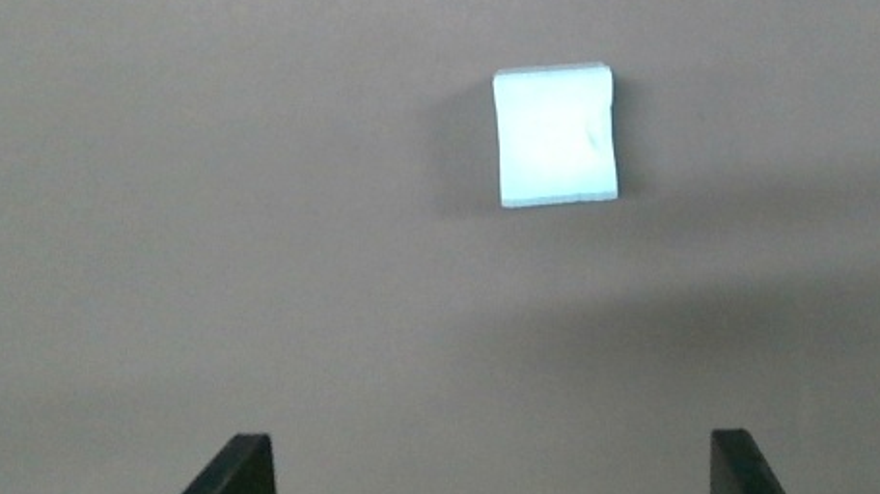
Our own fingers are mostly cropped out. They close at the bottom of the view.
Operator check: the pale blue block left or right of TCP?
right
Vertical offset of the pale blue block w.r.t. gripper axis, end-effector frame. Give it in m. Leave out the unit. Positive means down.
-0.076
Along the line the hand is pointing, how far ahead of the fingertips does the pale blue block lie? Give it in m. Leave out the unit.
0.202
